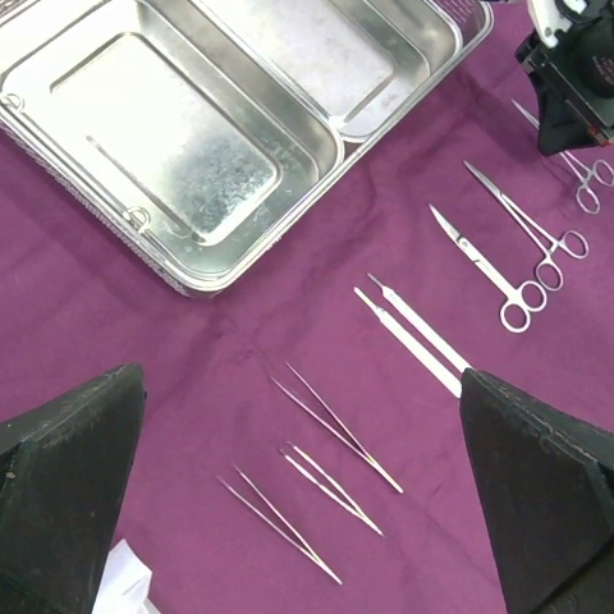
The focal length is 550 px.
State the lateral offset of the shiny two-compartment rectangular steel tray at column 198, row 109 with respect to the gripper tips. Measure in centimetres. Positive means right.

-8.5

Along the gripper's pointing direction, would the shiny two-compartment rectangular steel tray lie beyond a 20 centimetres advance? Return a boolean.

True

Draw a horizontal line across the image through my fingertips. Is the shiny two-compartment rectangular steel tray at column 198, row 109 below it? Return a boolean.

False

